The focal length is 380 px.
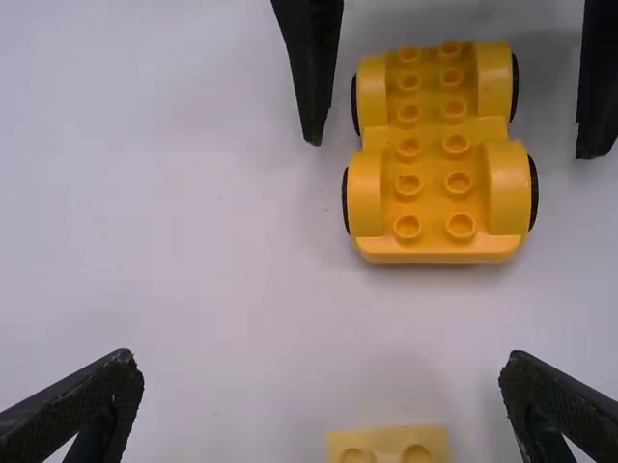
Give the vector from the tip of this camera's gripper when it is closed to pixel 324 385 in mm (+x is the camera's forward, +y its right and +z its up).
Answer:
(36, 2, -18)

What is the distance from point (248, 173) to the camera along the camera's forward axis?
184mm

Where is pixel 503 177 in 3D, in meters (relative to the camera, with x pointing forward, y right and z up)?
(0.110, 0.054, 0.017)

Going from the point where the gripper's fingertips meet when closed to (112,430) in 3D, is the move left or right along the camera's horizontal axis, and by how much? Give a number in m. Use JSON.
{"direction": "left", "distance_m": 0.046}

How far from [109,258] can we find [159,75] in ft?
0.419

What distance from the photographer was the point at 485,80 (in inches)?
5.07

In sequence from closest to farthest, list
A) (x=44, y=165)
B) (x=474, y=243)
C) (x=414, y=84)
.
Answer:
(x=474, y=243)
(x=414, y=84)
(x=44, y=165)

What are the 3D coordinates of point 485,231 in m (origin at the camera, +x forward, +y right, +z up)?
(0.115, 0.051, 0.001)

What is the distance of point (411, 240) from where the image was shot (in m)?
0.118

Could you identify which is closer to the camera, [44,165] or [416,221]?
[416,221]

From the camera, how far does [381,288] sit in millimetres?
141

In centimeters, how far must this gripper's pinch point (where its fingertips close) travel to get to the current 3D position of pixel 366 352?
4.2

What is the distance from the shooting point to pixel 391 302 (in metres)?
0.138

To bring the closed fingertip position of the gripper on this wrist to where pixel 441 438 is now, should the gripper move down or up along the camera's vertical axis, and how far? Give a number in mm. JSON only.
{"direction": "down", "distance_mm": 22}

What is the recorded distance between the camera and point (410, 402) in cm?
12.2

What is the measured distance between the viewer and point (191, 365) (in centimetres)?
14.7

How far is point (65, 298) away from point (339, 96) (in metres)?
0.166

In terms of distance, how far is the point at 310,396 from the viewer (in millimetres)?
130

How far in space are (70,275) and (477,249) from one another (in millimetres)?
185

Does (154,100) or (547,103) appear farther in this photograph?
(154,100)

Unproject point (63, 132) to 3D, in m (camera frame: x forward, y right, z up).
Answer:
(0.240, -0.163, 0.066)

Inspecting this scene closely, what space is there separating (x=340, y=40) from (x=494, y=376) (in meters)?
0.183

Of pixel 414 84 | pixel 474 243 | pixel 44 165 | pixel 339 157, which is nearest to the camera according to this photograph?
pixel 474 243

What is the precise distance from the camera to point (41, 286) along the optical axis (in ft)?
0.610

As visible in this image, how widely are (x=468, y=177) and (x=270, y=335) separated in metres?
0.090

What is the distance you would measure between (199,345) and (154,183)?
3.70 inches

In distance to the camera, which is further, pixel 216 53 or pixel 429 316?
pixel 216 53
